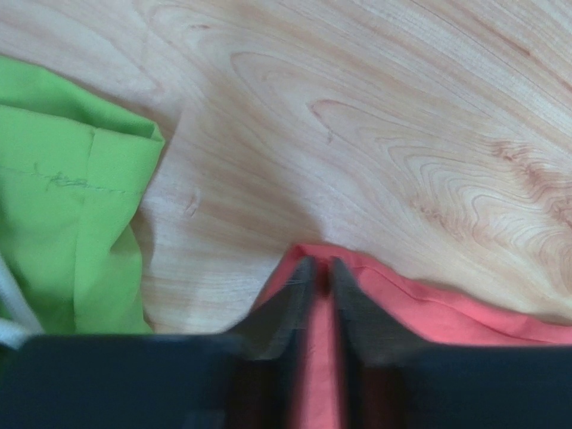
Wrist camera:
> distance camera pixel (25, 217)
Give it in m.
0.117
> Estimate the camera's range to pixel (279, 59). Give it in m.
0.133
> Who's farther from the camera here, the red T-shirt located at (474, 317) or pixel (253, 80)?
red T-shirt located at (474, 317)
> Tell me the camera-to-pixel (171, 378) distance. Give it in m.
0.032
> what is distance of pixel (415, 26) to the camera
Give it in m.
0.138
